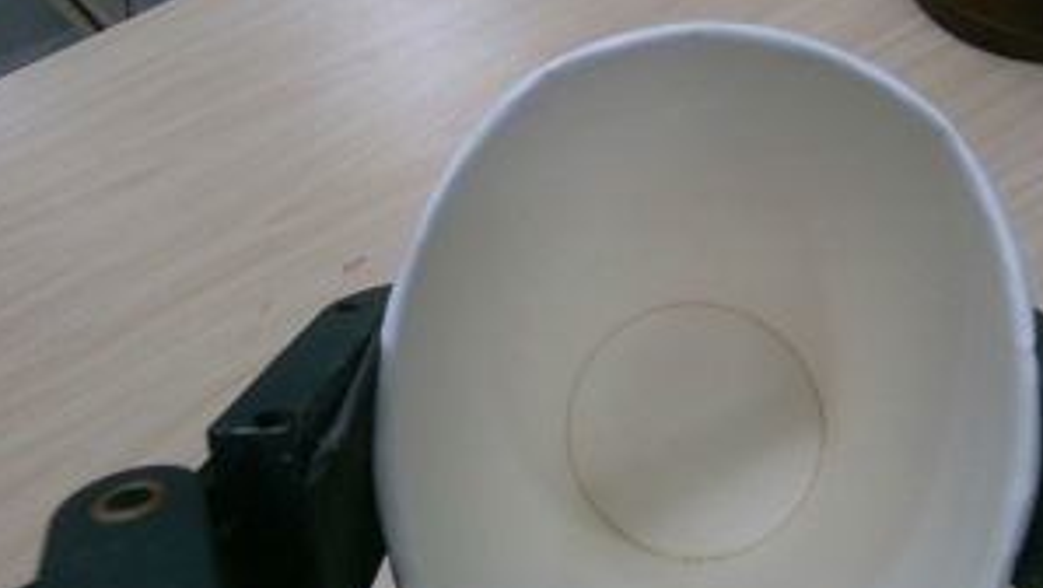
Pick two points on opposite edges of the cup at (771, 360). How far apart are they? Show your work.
Real size ≈ 6.5 cm
Opposite edges: (383, 360), (1030, 360)
Apparent size = 1030 − 383 = 647 px
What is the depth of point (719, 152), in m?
0.093
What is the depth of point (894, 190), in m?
0.086
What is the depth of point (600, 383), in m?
0.122
